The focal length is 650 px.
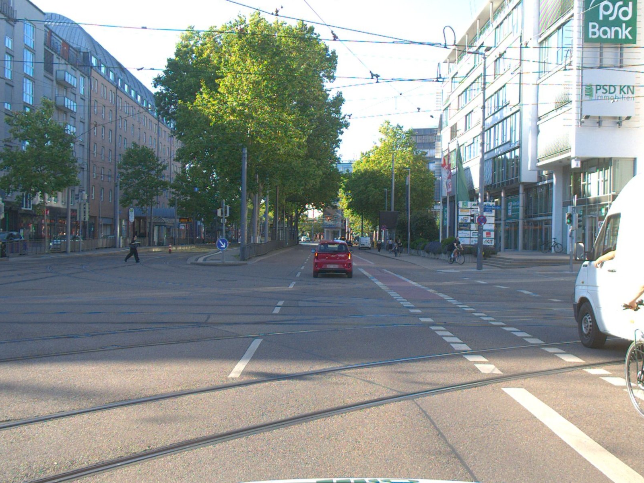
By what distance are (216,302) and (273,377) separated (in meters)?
8.51

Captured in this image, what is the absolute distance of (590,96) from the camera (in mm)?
43025

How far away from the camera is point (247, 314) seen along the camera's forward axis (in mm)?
13306

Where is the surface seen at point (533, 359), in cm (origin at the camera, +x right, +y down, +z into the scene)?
(287, 153, 879)

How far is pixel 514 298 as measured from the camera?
59.7ft

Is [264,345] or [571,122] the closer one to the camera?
[264,345]

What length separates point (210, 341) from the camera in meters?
9.76

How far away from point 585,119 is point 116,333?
40006 mm

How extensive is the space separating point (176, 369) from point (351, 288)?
13165 mm

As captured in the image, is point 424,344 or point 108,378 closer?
point 108,378

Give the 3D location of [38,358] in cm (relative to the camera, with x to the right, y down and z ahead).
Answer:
(-367, 143, 846)

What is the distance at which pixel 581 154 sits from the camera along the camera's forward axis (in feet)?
143

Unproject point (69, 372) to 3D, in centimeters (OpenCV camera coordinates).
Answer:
(-287, 141, 742)

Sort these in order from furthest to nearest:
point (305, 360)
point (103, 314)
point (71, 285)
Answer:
point (71, 285), point (103, 314), point (305, 360)

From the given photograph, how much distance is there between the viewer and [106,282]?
21426 millimetres

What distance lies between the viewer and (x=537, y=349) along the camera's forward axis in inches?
377

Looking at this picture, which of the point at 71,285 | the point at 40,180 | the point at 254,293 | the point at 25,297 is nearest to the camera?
the point at 25,297

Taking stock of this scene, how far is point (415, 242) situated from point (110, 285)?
157ft

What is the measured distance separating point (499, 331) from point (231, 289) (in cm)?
1022

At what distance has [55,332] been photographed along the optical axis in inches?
416

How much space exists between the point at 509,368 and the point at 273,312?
656cm

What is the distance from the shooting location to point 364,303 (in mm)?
16195

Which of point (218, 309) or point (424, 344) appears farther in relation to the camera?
point (218, 309)
